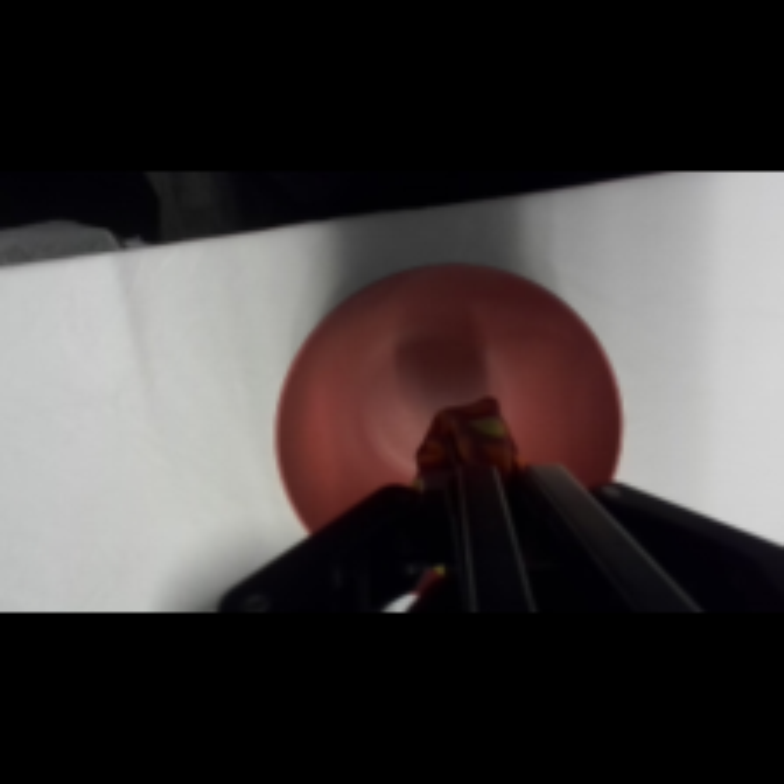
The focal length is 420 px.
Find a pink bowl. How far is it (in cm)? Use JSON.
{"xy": [362, 397], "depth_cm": 26.3}
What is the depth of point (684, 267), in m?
0.257
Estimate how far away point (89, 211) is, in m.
0.762
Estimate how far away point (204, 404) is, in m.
0.270
